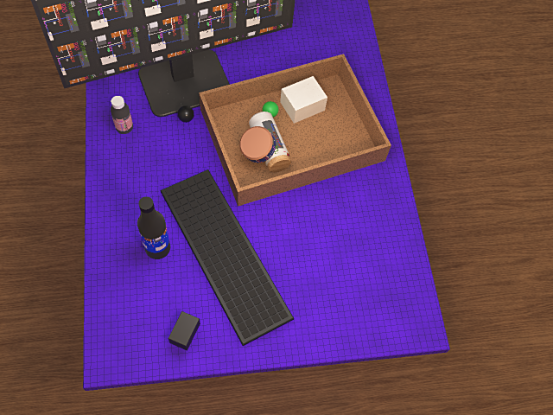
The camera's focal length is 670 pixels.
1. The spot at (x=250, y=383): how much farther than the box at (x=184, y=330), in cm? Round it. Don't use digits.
Sixty centimetres
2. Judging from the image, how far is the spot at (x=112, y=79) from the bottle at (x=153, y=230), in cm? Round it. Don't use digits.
Fifty-six centimetres
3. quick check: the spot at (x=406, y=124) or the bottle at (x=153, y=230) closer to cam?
The bottle at (x=153, y=230)
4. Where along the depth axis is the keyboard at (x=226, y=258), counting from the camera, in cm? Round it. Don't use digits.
One hundred fifty-six centimetres
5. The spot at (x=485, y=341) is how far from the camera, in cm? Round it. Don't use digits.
Two hundred sixteen centimetres
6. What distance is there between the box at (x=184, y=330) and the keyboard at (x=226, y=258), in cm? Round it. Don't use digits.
Twenty centimetres
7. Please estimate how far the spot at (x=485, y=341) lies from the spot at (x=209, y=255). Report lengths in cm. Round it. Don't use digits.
One hundred seven centimetres
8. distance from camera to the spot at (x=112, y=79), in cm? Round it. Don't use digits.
One hundred seventy-nine centimetres
